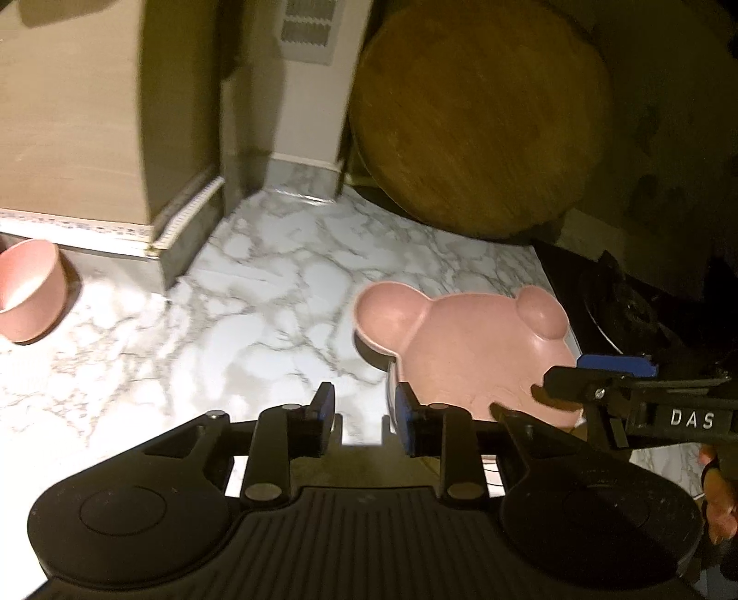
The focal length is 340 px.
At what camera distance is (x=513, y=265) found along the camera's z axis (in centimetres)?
49.3

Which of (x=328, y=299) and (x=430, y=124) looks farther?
(x=430, y=124)

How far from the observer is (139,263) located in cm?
27.2

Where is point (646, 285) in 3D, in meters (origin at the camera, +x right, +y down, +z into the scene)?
(0.626, -0.046, 0.578)

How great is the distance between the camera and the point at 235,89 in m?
0.31

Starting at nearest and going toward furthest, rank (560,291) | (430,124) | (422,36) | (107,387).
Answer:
(107,387) < (422,36) < (430,124) < (560,291)

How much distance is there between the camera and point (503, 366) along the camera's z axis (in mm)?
306

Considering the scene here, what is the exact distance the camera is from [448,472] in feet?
0.21

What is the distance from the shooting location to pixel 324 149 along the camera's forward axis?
0.45 meters

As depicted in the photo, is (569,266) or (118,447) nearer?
(118,447)

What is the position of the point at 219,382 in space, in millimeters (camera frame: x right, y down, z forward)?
(-119, 62, 260)

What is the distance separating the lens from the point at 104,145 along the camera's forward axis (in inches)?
7.96

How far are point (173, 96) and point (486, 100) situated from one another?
1.152 ft

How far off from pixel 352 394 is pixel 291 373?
0.05 metres

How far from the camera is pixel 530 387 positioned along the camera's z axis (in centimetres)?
29.7

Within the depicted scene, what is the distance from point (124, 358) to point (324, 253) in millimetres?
253

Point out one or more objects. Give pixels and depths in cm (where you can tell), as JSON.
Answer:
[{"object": "pink bowl", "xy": [28, 296]}, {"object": "round wooden board", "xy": [480, 116], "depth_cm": 37.2}, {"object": "beige cabinet block", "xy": [83, 139]}, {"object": "marble counter", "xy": [258, 305], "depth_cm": 32.7}, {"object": "pink bear-shaped plate", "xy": [466, 342], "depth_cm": 30.6}]

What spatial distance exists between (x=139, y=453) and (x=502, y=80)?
0.47 meters
